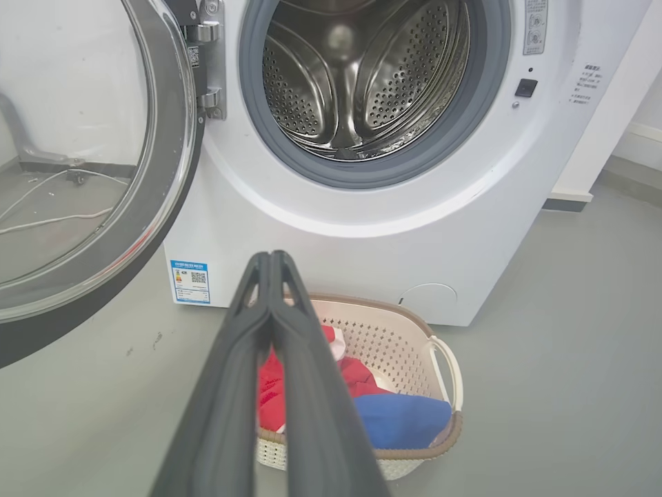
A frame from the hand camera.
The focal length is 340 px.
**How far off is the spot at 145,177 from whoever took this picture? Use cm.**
approx. 32 centimetres

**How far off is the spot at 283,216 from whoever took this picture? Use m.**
approx. 0.55 metres

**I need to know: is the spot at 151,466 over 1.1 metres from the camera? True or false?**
false

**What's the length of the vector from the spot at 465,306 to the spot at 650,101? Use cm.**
approx. 146 centimetres

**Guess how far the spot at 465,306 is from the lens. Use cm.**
approx. 70 centimetres

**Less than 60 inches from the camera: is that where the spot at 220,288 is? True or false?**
true

